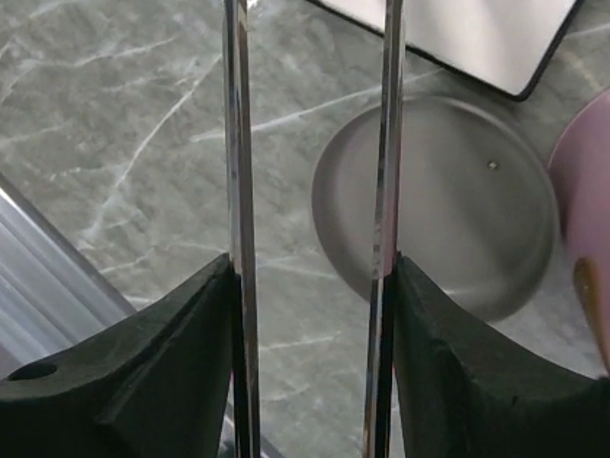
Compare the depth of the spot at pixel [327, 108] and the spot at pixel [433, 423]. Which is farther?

spot at pixel [327, 108]

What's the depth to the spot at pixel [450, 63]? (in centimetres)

22.5

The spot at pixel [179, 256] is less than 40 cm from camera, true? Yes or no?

Yes

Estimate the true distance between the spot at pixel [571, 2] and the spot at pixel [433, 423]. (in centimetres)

19.0

